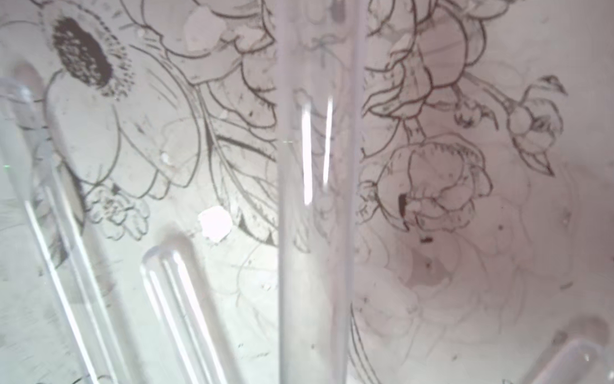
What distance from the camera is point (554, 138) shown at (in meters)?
0.103

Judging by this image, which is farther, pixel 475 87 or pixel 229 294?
pixel 229 294

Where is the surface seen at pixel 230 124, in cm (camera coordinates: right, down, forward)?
(-2.4, -2.0, 12.0)

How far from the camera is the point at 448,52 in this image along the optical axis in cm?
10.4

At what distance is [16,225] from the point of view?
0.475 ft

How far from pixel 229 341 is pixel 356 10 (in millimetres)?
113

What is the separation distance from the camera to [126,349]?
5.87 inches

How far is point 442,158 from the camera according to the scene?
0.110 m

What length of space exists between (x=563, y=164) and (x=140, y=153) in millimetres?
130

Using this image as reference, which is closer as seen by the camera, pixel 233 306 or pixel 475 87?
pixel 475 87

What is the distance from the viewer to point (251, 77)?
0.115 m

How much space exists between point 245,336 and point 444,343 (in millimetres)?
70

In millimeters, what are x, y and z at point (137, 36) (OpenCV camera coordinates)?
(-52, -45, 119)

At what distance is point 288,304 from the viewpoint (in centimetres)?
13.0

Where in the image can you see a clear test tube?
(313, 169)

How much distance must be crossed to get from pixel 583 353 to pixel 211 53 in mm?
144

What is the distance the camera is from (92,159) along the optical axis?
132mm
